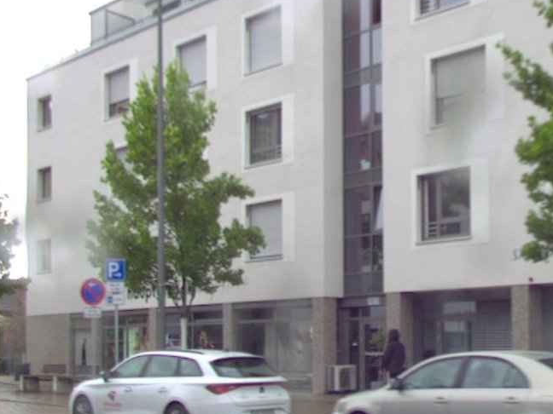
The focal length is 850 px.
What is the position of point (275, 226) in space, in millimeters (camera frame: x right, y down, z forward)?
(17, 611, 27369)

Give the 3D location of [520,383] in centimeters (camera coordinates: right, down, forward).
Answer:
(309, 215, 1035)

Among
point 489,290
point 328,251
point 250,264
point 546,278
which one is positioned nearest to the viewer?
point 546,278

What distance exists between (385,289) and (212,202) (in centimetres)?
538

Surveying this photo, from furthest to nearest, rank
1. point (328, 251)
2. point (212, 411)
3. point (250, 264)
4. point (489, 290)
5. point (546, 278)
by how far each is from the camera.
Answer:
point (250, 264) → point (328, 251) → point (489, 290) → point (546, 278) → point (212, 411)

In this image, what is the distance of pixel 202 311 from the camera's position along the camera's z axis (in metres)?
29.4

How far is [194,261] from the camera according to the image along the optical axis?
2246 cm

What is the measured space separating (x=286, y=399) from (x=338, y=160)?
45.6 feet

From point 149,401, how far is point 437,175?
1186 cm

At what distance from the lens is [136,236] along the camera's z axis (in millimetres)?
22184

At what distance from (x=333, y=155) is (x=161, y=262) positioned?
6813 mm

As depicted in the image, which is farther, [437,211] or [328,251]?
[328,251]

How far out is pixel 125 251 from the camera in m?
22.1

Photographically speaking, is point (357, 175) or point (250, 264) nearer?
point (357, 175)

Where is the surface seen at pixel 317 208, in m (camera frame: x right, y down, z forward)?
(1.29, 0.05, 25.74)

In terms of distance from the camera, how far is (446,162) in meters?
22.3

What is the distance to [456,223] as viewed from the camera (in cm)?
2212

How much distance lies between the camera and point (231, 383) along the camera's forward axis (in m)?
12.6

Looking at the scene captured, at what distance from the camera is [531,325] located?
788 inches

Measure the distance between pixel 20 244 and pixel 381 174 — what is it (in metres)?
14.7

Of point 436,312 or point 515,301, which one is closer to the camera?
point 515,301

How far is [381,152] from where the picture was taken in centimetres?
2558

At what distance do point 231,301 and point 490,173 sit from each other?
34.4ft
